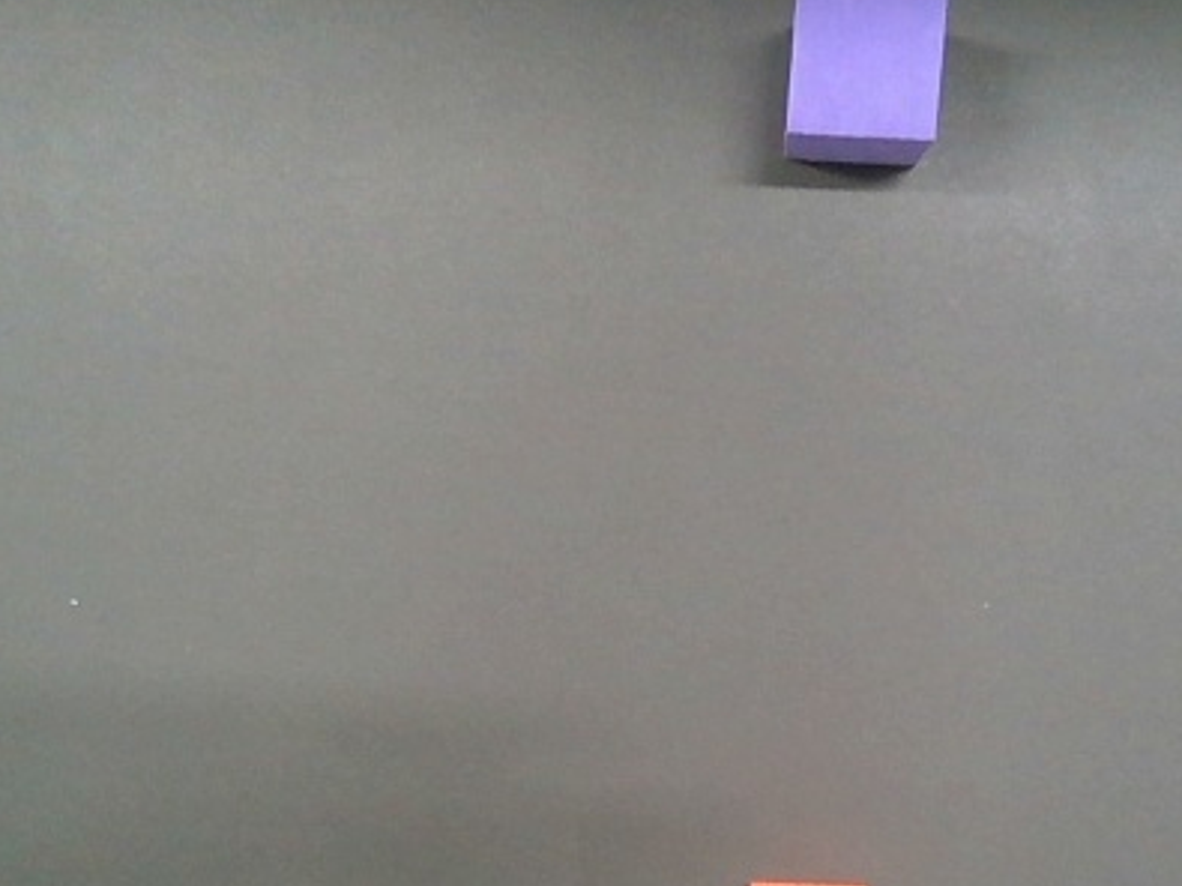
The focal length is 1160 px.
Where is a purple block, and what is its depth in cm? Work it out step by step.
Location: (872, 43)
Edges: (790, 67), (939, 78)
Apparent span = √((939 − 790)² + (78 − 67)²) = 149 px
True span ≈ 6.1 cm
Distance from the camera = focal length × true span ÷ apparent span = 1160 × 6.1 ÷ 149 = 47.5 cm
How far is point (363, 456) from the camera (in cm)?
57.5
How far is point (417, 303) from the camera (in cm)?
56.1
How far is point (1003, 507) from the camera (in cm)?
55.5
